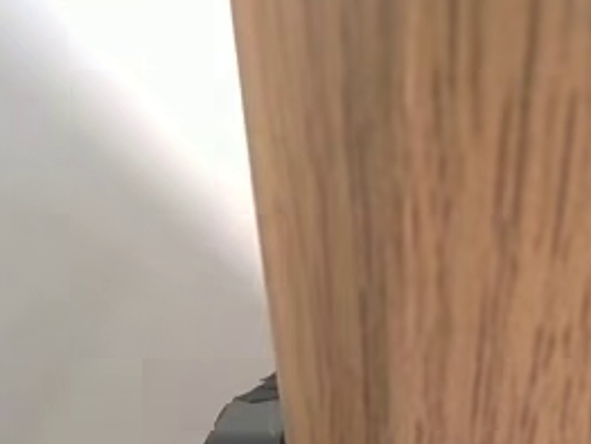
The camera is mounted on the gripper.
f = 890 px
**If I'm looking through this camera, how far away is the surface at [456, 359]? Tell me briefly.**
Around 5.0 centimetres.

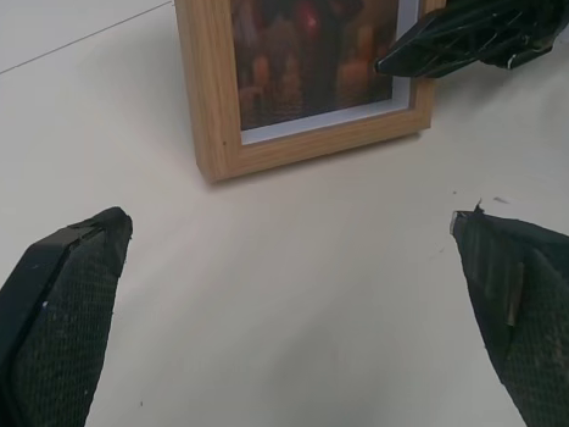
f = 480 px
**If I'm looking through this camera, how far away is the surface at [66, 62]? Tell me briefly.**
Around 26.9 centimetres.

